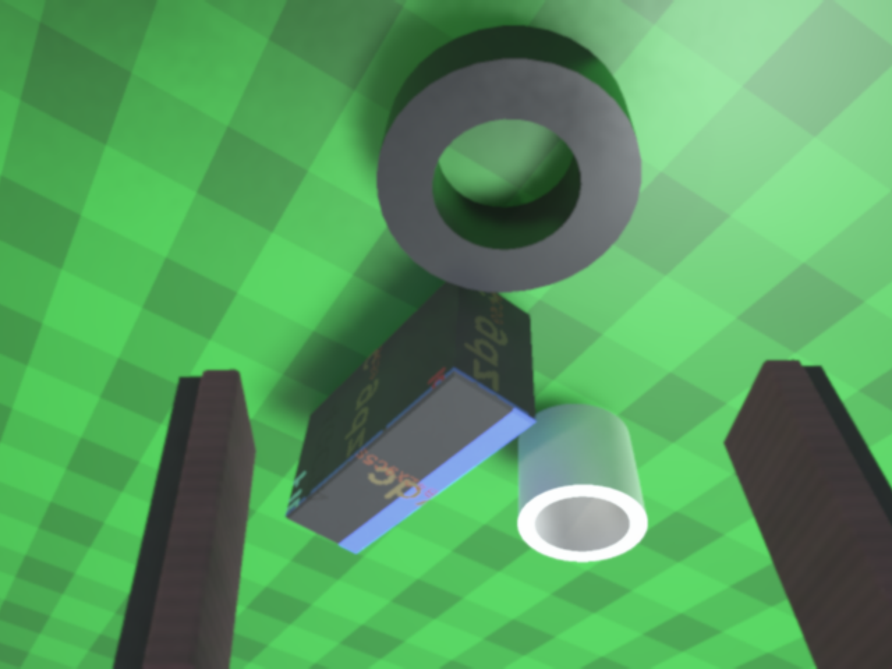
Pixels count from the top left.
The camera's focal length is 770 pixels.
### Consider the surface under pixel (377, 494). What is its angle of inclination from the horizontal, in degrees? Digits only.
0

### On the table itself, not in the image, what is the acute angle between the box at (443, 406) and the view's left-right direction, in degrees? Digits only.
51

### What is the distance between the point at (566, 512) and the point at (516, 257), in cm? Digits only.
9.9

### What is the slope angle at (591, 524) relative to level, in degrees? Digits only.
89

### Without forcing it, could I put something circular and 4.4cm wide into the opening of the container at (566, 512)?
No.

